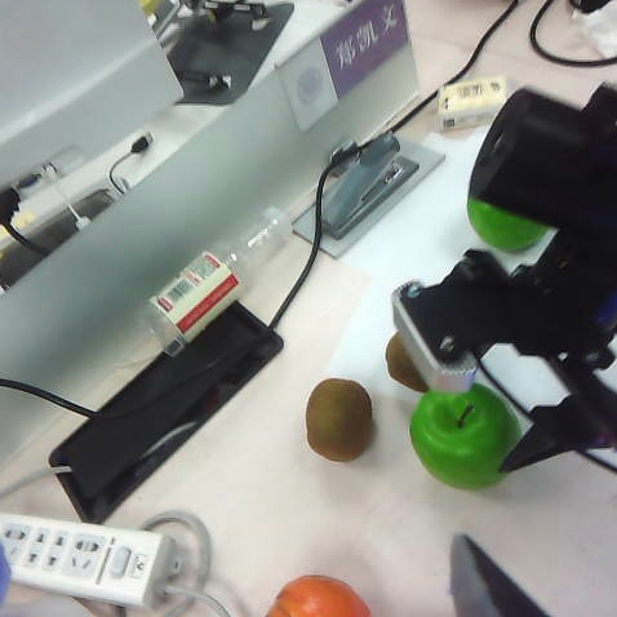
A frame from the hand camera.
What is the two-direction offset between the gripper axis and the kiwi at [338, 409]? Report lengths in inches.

2.2 right, 9.2 down

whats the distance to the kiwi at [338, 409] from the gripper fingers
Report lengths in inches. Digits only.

15.9

